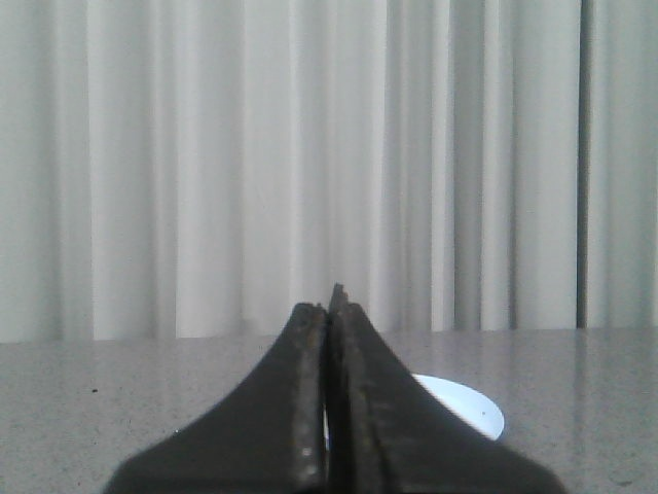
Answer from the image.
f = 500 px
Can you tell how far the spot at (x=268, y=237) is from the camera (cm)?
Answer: 82.2 cm
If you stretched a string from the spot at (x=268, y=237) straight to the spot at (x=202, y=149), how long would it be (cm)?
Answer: 17.3 cm
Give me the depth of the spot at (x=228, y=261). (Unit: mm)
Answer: 821 mm
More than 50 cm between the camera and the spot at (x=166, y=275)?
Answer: yep
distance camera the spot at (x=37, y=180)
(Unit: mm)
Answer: 792 mm
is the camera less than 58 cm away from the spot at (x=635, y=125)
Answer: nope
